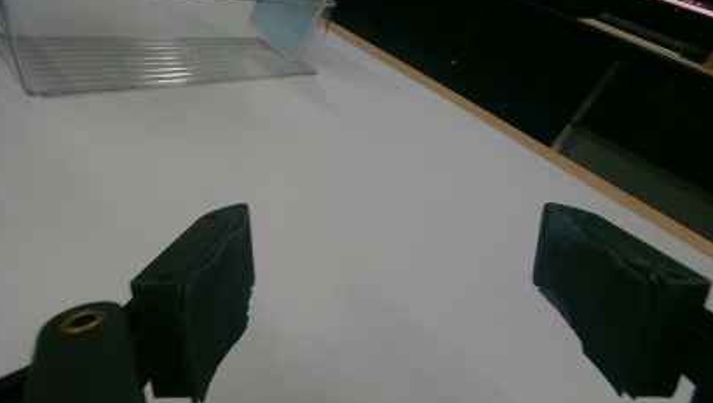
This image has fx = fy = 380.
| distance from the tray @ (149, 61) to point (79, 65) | 5.1 cm |
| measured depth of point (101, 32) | 33.2 cm |
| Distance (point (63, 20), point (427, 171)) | 32.9 cm |
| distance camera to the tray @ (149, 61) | 32.3 cm |
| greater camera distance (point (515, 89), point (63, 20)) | point (515, 89) |
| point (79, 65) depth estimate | 28.7 cm |
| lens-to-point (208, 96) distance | 30.9 cm |
